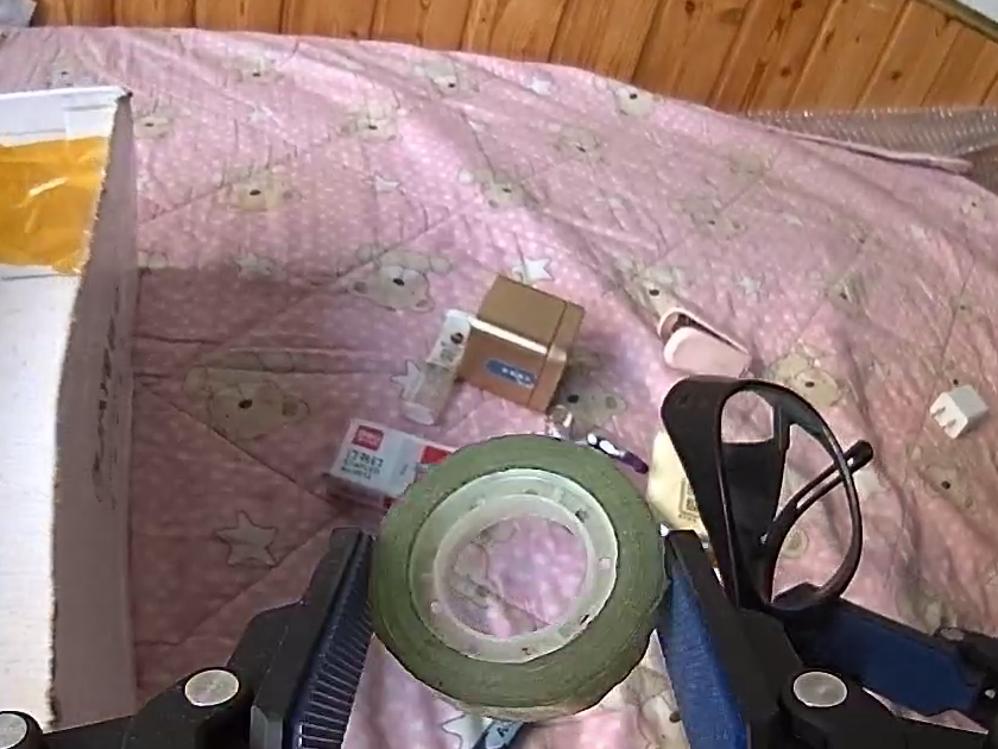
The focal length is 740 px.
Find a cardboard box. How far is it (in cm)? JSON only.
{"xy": [520, 339], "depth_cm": 36.6}
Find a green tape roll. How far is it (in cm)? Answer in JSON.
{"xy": [548, 672], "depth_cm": 10.2}
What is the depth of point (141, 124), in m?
0.497
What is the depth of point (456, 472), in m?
0.124
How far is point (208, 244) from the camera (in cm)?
41.9
